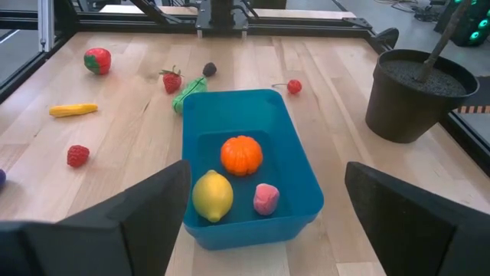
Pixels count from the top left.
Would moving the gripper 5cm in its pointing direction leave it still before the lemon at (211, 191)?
Yep.
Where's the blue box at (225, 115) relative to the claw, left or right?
left
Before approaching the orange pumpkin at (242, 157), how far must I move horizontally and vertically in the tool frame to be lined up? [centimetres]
left 1.2 and down 7.1
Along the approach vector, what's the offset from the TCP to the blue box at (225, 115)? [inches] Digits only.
9.7
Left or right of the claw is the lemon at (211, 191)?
left
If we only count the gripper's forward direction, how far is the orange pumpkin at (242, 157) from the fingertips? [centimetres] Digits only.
17.4
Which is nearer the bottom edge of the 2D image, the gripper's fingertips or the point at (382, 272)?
The point at (382, 272).
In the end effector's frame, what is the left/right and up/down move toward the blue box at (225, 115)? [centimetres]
left 3.7 and down 3.9
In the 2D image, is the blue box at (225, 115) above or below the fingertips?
Above.
